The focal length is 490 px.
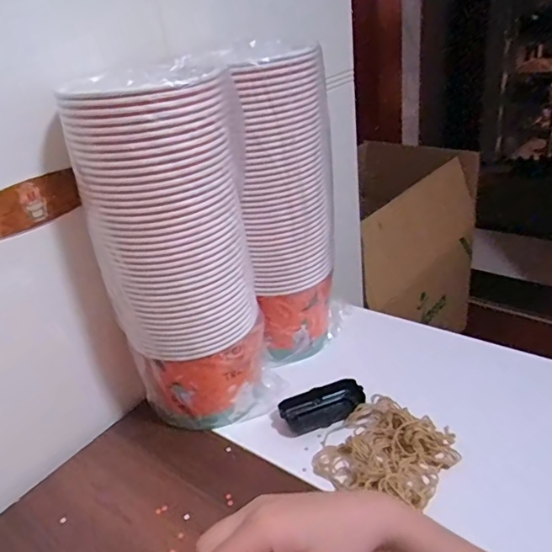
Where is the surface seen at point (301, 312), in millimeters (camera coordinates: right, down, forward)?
(37, 52, 704)

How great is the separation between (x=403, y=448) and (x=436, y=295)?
1.072 m

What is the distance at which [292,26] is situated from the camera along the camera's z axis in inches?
39.36

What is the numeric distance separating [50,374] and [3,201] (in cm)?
22.8

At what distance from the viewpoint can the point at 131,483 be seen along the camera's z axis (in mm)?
593

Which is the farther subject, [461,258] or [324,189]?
[461,258]

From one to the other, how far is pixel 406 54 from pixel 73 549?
2300 millimetres

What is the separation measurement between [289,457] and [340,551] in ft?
1.075

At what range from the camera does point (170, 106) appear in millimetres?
440

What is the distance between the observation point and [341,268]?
1193mm

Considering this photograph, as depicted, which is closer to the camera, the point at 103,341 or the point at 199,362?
the point at 199,362

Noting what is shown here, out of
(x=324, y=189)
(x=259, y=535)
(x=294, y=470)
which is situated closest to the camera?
(x=259, y=535)

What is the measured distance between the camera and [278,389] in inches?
27.50

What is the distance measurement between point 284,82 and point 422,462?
45.3 cm

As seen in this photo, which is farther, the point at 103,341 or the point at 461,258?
the point at 461,258

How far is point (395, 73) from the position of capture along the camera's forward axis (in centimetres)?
185.7

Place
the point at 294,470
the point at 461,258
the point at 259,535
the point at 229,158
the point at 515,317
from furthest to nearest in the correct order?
1. the point at 515,317
2. the point at 461,258
3. the point at 294,470
4. the point at 229,158
5. the point at 259,535

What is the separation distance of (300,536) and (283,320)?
425 millimetres

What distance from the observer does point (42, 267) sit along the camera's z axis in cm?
61.2

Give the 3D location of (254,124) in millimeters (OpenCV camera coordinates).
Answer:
(-24, -167, 548)

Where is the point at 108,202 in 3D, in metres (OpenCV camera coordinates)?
(-0.165, -0.072, 0.486)

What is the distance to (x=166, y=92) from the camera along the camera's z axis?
43.5 cm

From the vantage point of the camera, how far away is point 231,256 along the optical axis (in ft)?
1.790
